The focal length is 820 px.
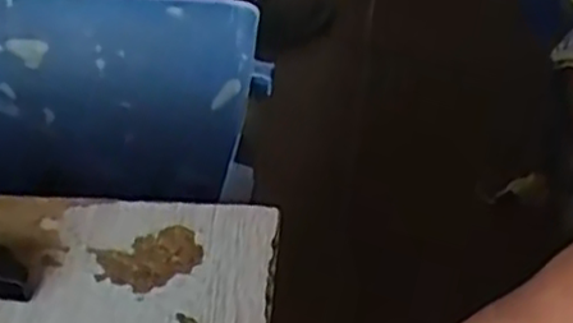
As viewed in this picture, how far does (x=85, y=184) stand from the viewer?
3.101ft

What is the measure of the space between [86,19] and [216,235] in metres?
0.390

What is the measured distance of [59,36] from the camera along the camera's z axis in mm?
813

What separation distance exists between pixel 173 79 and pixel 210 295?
1.375 feet

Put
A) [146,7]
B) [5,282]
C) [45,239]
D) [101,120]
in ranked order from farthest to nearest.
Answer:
[101,120] > [146,7] > [45,239] > [5,282]

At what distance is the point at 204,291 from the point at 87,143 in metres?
0.478

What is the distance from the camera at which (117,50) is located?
818mm

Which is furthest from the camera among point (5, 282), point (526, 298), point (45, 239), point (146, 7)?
point (146, 7)

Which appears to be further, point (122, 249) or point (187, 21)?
point (187, 21)

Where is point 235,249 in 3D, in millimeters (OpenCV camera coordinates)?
(-29, 51, 479)

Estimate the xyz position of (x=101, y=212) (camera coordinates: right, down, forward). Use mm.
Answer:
(-110, 30, 498)

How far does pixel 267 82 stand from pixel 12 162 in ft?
1.253

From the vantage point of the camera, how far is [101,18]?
796 millimetres

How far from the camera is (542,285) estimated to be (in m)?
0.305

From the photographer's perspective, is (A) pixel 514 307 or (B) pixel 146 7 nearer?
(A) pixel 514 307

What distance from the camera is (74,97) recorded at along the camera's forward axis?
2.815 feet

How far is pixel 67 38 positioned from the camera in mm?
815

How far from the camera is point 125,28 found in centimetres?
80.0

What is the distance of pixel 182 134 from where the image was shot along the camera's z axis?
0.886 metres

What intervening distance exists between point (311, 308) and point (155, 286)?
6.390 ft

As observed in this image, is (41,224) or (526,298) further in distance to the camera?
(41,224)

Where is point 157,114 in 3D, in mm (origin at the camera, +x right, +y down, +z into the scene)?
(-134, -50, 870)

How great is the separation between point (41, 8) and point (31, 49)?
4.9cm
